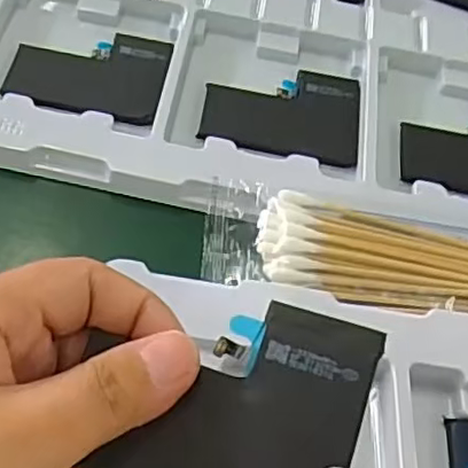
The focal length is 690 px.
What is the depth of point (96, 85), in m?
0.344
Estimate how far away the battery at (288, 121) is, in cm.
34.4
